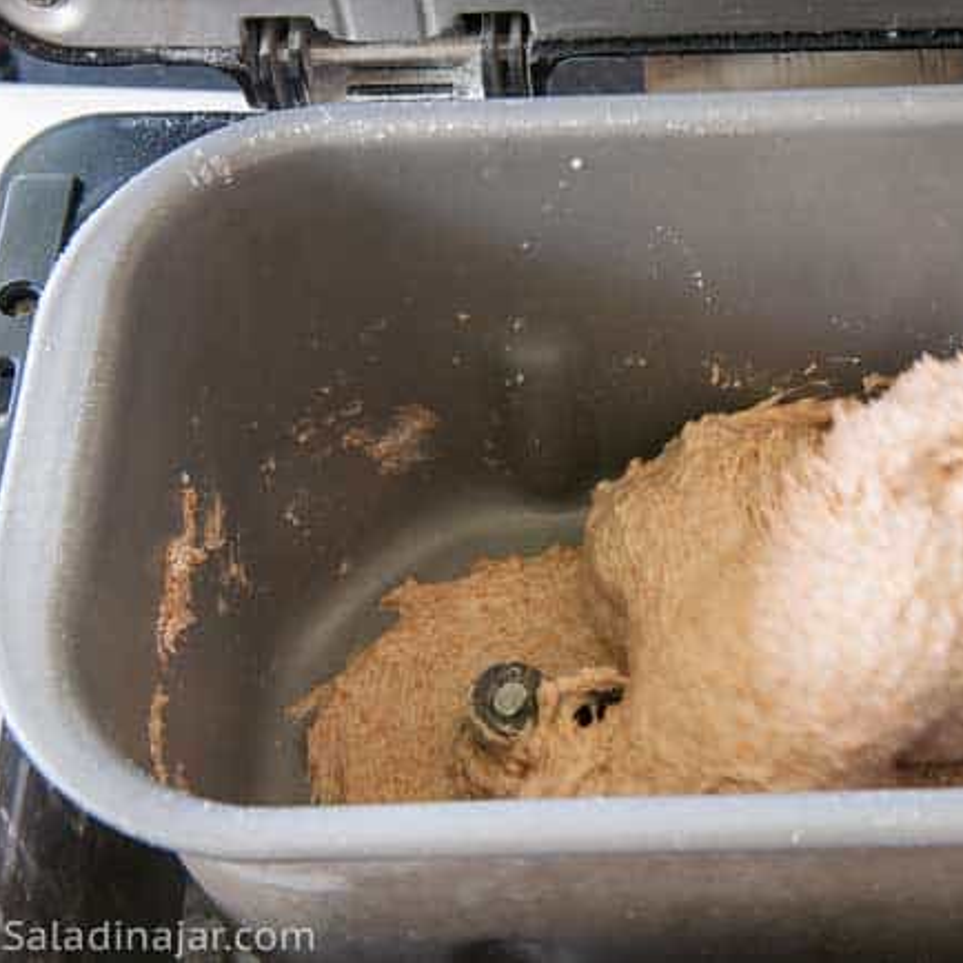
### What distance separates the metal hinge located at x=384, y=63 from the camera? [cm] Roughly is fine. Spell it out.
forty-four centimetres

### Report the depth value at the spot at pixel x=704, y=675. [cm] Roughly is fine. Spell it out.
forty-two centimetres

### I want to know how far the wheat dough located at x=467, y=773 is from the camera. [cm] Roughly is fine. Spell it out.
forty-four centimetres

